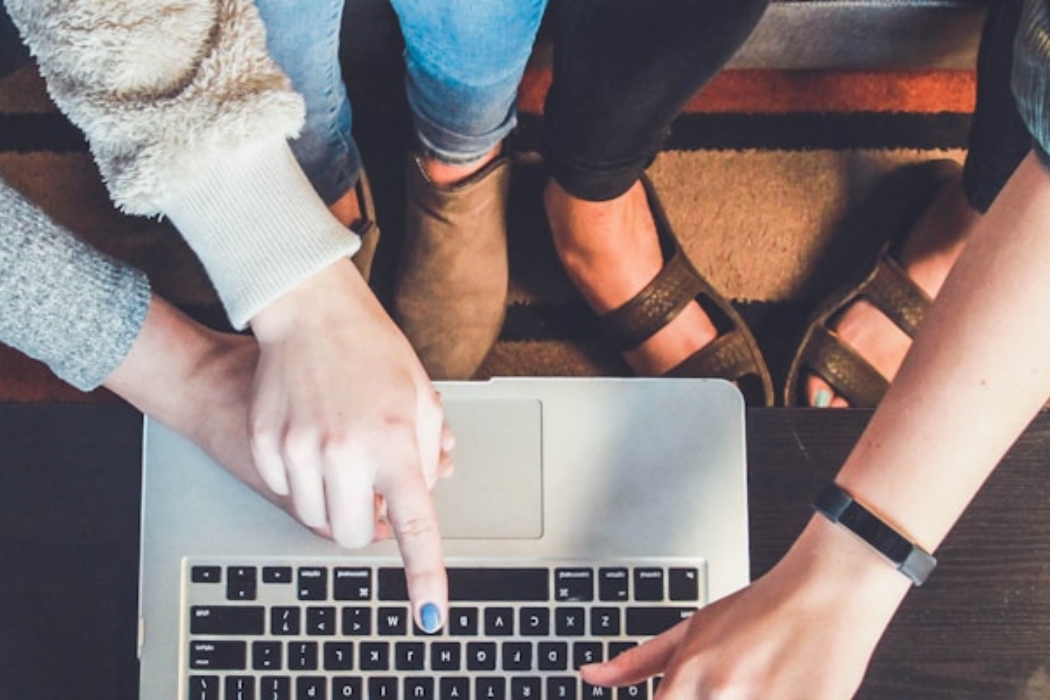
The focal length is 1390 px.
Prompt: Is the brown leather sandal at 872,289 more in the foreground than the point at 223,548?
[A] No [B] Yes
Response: [A] No

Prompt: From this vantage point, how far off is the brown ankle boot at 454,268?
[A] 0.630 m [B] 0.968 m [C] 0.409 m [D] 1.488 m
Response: [B] 0.968 m

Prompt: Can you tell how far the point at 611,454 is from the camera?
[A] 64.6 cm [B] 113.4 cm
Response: [A] 64.6 cm

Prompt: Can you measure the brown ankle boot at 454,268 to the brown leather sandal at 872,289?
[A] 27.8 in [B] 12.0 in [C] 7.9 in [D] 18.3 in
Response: [B] 12.0 in

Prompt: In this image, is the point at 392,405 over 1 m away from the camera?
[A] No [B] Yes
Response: [A] No

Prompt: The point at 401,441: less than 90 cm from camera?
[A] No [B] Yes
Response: [B] Yes

